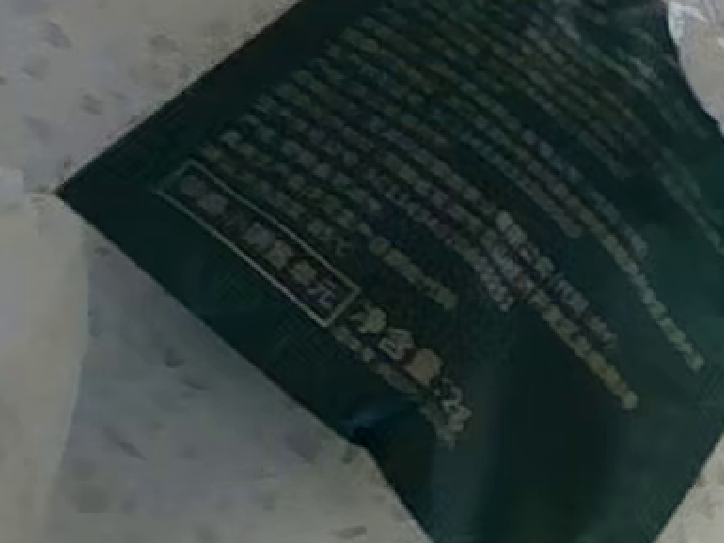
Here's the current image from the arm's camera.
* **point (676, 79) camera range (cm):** 16.3
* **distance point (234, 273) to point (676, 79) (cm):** 6.8
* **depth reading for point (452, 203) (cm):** 14.6
